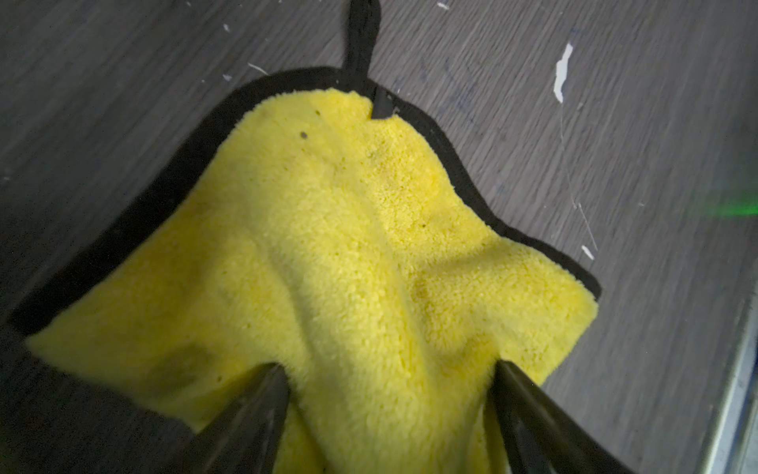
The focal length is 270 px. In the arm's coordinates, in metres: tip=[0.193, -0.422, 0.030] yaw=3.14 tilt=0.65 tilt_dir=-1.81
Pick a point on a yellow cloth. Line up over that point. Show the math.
Yellow cloth: at (322, 260)
Going straight down, the gripper lands at: (386, 378)
Gap right in the picture ≈ -0.022 m
Gap up in the picture ≈ 0.039 m
Picture right, in the arm's axes = (cos(yaw), sin(yaw)) = (cos(3.14), sin(3.14)) = (-1.000, 0.002)
Picture up, in the arm's axes = (-sin(yaw), cos(yaw)) = (-0.002, -1.000)
Move = gap right × picture right + gap up × picture up = -0.022 × (-1.000, 0.002) + 0.039 × (-0.002, -1.000) = (0.022, -0.039) m
Goal = tip + move = (0.193, -0.422) + (0.022, -0.039) = (0.215, -0.461) m
Length of the move = √(0.022² + (-0.039)²) = 0.045 m
Lined up before moving (within 0.02 m)? 0.045 ≥ 0.02, so no
